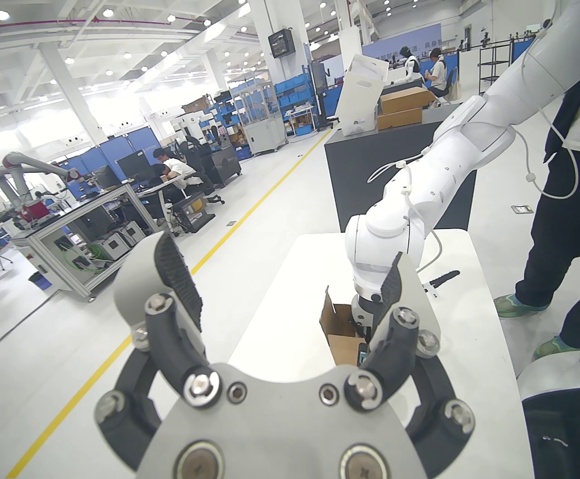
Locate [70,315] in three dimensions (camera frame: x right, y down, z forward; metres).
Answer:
(-2.375, 0.816, 2.260)

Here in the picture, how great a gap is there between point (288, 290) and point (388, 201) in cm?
46.8

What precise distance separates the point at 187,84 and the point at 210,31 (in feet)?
5.705

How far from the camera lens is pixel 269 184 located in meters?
3.776

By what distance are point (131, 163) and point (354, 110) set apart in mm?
2891

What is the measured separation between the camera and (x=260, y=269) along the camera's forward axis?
76.25 inches

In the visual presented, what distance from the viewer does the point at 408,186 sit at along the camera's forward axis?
0.315 m

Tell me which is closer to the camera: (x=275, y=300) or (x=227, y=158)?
(x=275, y=300)

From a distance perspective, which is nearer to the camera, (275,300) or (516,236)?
(275,300)

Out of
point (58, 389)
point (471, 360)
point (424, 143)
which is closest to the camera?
point (471, 360)

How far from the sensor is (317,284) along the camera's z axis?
27.15 inches

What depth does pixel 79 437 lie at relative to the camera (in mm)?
1139

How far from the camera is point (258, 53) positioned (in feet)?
23.281

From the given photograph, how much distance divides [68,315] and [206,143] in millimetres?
3673

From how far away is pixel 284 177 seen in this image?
12.671 feet

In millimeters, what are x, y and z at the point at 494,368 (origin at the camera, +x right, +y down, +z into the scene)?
(396, 236, 371)

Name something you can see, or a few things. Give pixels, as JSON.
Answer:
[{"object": "open-topped carton", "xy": [336, 324]}]

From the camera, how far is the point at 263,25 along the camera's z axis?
18.298 ft
